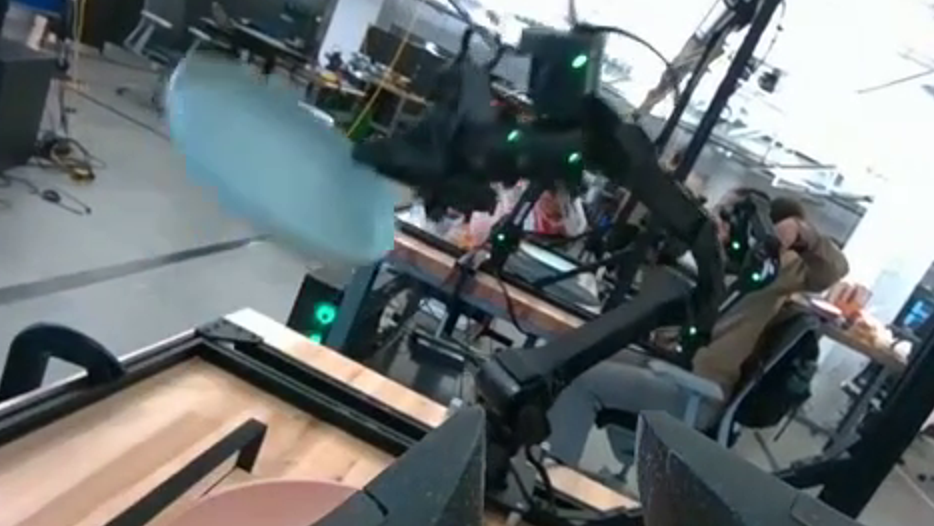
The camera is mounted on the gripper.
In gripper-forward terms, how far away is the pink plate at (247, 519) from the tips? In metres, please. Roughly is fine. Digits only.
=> 0.17
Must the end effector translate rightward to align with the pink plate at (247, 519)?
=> No
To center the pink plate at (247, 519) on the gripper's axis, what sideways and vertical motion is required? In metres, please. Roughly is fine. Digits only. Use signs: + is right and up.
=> (-0.14, -0.14)
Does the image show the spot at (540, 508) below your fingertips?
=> Yes
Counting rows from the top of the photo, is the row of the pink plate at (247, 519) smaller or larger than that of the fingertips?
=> Larger
